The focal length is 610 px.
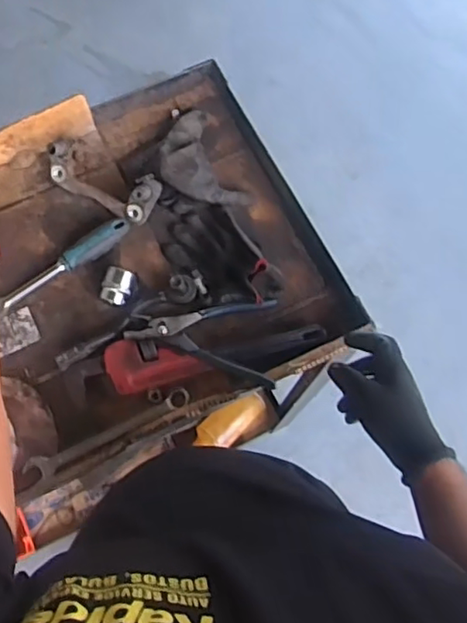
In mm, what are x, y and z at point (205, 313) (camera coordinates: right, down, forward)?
(-37, 3, 807)

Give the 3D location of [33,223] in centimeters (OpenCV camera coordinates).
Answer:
(-27.5, -12.1, 83.8)

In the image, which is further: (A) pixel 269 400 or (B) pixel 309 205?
(B) pixel 309 205

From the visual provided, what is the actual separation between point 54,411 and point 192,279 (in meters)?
0.25

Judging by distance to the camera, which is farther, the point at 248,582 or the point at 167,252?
the point at 167,252

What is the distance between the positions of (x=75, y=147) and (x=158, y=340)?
29.9 centimetres

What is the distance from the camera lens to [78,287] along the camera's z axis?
0.82m

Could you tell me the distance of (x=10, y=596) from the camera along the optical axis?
0.28m

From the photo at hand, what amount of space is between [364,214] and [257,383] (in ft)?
4.10

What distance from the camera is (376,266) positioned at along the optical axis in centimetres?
187.0

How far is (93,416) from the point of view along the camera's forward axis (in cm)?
76.9

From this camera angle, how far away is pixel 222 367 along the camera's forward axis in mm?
755

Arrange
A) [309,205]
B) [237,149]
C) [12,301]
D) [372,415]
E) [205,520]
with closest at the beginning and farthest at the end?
[205,520] < [372,415] < [12,301] < [237,149] < [309,205]

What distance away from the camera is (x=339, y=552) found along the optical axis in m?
0.34

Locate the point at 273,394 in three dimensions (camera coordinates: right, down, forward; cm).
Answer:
(10.4, 21.6, 158.3)

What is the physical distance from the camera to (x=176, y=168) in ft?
2.81

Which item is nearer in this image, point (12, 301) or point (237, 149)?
point (12, 301)

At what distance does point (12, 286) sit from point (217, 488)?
502 millimetres

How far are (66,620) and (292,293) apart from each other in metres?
0.63

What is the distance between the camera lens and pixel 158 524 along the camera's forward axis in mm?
399

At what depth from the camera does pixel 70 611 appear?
0.26m

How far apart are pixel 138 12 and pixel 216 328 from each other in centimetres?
169.3

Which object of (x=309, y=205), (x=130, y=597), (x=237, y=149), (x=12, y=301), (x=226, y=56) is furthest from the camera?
(x=226, y=56)
